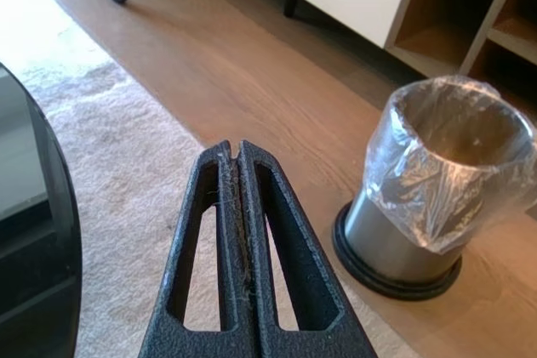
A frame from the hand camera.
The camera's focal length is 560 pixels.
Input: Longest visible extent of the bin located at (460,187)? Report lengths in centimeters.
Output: 36.6 cm
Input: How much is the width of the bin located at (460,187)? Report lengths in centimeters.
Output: 20.4 cm
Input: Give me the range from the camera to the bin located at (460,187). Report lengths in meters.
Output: 0.727 m
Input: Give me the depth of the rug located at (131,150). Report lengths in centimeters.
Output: 115.5 cm
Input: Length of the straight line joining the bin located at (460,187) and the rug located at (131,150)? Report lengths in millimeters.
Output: 641 mm
